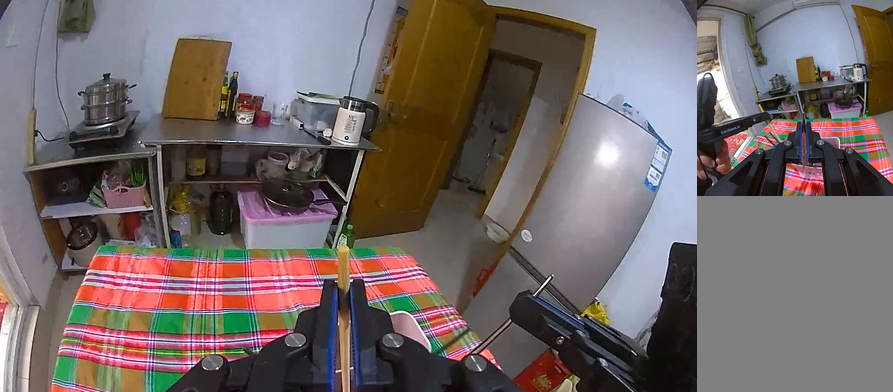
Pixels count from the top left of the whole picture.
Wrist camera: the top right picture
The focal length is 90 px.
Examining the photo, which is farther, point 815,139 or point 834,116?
point 834,116

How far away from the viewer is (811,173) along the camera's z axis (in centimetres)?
24.2

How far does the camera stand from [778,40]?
1.50m

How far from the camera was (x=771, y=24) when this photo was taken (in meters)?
1.38

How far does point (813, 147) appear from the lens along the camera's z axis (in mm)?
73

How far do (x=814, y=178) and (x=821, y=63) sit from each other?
1599 mm

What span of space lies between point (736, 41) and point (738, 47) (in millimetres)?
109

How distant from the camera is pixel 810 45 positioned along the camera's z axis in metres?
1.43

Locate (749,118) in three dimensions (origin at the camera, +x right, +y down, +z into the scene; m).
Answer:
(-0.082, 0.036, 0.149)

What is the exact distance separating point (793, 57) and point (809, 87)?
0.71 metres

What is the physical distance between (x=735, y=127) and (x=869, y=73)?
1.55 metres

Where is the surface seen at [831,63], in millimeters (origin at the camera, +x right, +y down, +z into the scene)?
(628, -610, 1448)

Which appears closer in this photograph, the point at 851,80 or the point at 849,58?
the point at 851,80

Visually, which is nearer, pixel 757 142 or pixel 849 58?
pixel 757 142

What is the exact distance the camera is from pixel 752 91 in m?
1.46

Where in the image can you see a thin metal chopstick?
[803, 117]

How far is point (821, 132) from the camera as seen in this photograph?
1.540ft

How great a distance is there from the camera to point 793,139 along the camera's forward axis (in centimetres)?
8.5
